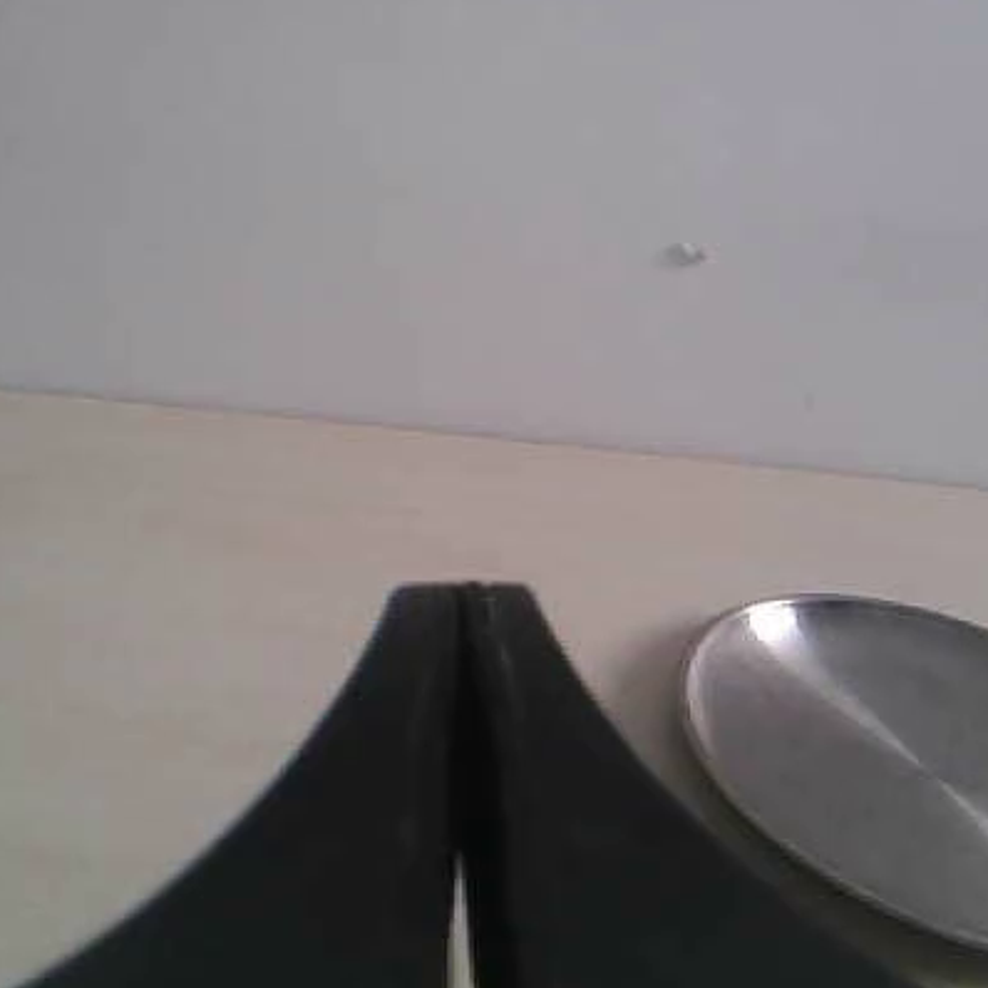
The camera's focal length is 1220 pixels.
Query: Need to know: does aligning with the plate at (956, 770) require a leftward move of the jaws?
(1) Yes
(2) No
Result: 2
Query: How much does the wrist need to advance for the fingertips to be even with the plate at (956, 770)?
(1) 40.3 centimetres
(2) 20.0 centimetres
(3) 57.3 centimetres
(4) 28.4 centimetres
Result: 4
